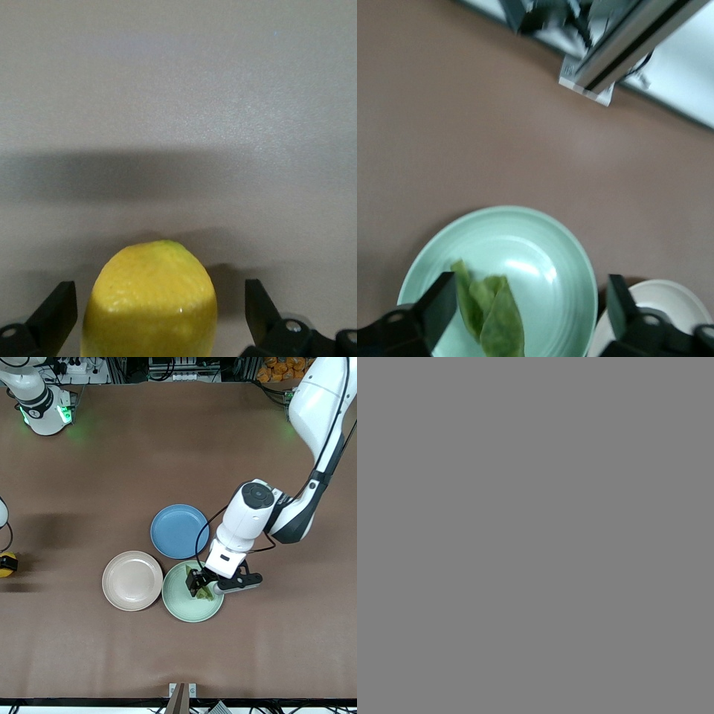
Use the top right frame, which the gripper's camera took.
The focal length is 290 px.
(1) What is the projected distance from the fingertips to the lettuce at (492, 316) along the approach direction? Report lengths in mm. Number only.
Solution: 61
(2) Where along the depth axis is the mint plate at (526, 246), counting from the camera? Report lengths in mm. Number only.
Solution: 288
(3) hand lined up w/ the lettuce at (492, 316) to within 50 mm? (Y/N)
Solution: N
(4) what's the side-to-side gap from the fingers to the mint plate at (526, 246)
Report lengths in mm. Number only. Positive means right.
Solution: -13
